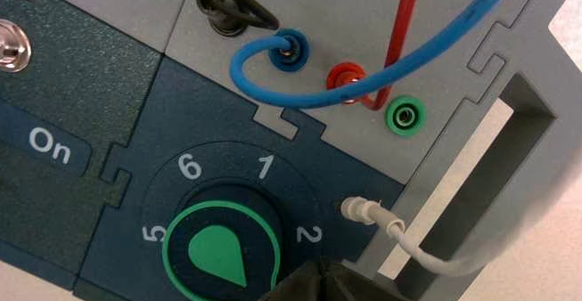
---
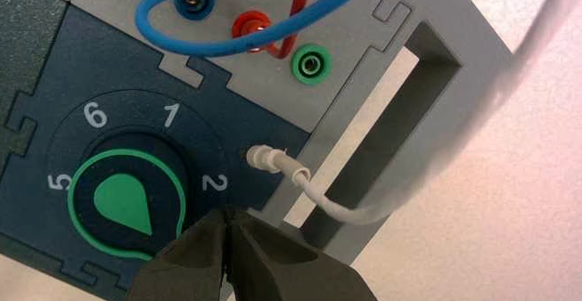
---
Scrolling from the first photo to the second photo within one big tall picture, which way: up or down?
down
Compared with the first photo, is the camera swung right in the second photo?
yes
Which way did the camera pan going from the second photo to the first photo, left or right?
left
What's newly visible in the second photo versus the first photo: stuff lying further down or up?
down
